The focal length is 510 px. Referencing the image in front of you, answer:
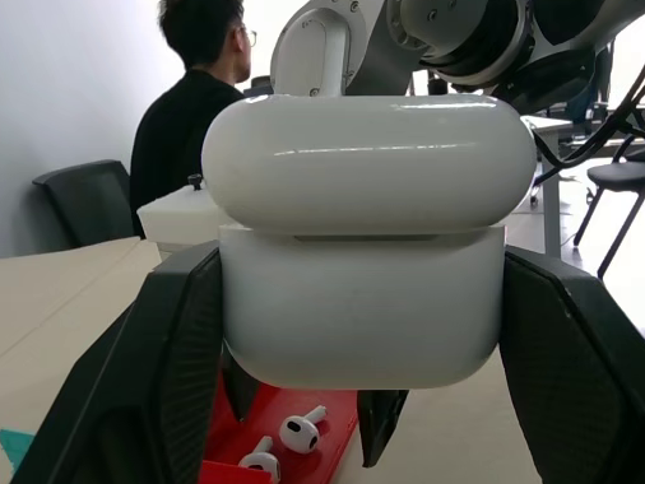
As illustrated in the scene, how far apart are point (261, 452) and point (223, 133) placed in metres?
0.235

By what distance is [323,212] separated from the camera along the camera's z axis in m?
0.081

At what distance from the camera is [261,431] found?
0.306m

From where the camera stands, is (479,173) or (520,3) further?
(520,3)

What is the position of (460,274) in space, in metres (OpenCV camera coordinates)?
(0.023, 0.005, 0.084)

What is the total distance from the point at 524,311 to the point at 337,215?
3.4 centimetres

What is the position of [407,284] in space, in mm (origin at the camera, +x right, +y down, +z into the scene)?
(14, 7, 85)

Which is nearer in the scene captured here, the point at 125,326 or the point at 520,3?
the point at 125,326

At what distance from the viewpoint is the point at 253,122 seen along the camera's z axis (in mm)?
81

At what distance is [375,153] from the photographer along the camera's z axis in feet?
0.256

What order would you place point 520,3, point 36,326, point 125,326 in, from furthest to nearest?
point 36,326, point 520,3, point 125,326

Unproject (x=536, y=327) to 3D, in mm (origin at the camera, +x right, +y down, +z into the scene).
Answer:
(33, 13, 77)

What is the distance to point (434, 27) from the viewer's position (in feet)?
0.753

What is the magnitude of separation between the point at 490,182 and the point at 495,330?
2.6 cm

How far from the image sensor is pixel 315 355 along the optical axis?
87 millimetres

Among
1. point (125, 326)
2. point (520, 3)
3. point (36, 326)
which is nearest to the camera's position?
point (125, 326)

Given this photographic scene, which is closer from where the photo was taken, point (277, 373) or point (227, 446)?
point (277, 373)

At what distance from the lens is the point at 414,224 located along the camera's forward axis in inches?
3.20

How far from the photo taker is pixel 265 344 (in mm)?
88

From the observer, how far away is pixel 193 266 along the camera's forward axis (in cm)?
8.0

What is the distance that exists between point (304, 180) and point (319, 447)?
0.806 feet

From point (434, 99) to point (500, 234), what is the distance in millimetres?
26
